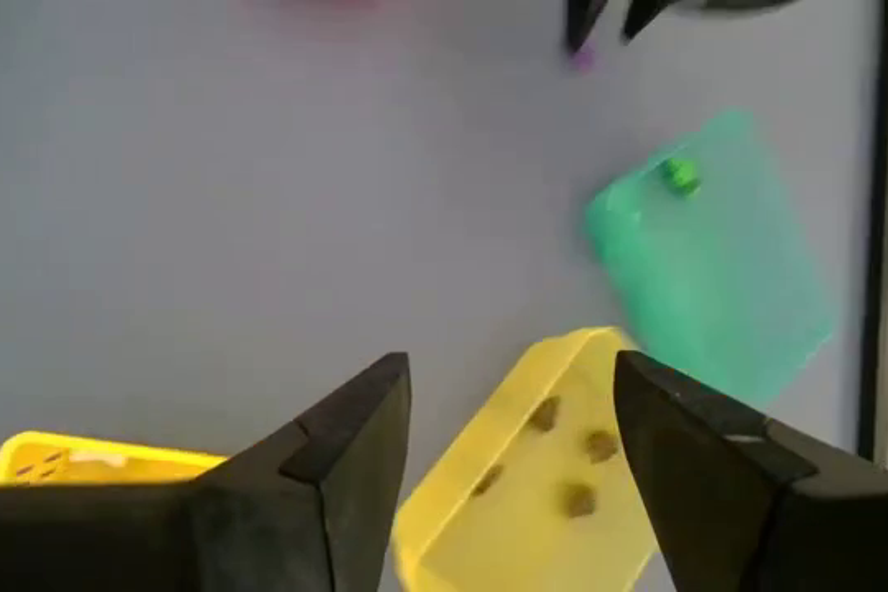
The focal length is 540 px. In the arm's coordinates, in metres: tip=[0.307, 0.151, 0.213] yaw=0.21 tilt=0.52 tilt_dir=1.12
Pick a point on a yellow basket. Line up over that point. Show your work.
Yellow basket: pixel (41, 459)
Spot straight below the gripper: (355, 341)
Offset right in the picture ≈ -0.142 m
Offset up in the picture ≈ -0.049 m
Picture right, in the arm's axes = (cos(yaw), sin(yaw)) = (cos(0.21), sin(0.21)) = (0.978, 0.208)
Picture up, in the arm's axes = (-sin(yaw), cos(yaw)) = (-0.208, 0.978)
Move = offset right × picture right + offset up × picture up = -0.142 × (0.978, 0.208) + (-0.049) × (-0.208, 0.978) = (-0.129, -0.077) m
New position = tip + move = (0.307, 0.151) + (-0.129, -0.077) = (0.178, 0.074) m
Distance to move = √((-0.129)² + (-0.077)²) = 0.150 m
Lined up before moving (within 0.02 m)? 0.150 ≥ 0.02, so no
